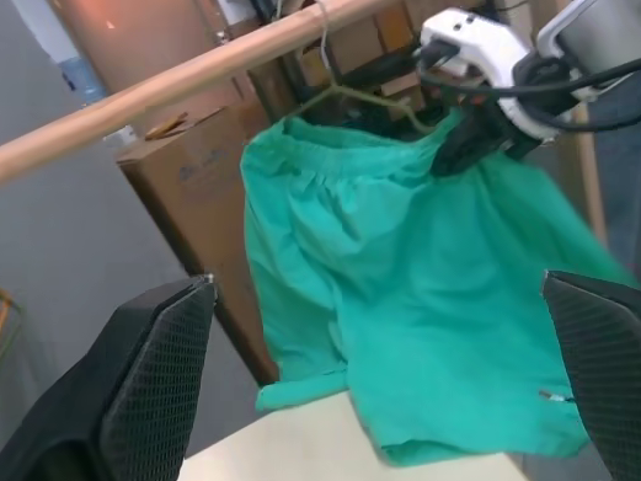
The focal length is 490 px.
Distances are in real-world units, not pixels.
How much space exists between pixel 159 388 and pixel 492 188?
35.6 centimetres

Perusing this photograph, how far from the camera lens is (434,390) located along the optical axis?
1.271 feet

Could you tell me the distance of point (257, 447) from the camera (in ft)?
1.447

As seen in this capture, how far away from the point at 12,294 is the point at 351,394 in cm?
46.7

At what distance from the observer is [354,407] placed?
0.429m

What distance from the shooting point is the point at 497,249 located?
1.310ft

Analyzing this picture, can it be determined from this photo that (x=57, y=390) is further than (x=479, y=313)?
No

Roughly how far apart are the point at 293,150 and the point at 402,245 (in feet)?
0.450

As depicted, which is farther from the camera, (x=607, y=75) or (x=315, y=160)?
(x=315, y=160)

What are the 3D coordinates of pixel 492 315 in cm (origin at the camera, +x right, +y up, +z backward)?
(14.8, -6.5, -41.0)

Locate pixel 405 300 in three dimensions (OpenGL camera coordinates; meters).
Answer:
(0.077, -0.054, -0.434)

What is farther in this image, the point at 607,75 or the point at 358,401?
the point at 358,401

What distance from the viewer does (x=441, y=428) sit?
360mm

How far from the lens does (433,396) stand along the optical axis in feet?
1.259

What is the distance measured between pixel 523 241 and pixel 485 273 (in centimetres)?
4.4

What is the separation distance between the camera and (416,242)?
1.388 feet

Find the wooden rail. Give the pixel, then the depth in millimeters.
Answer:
(196, 78), 413 millimeters

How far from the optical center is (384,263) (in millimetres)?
424
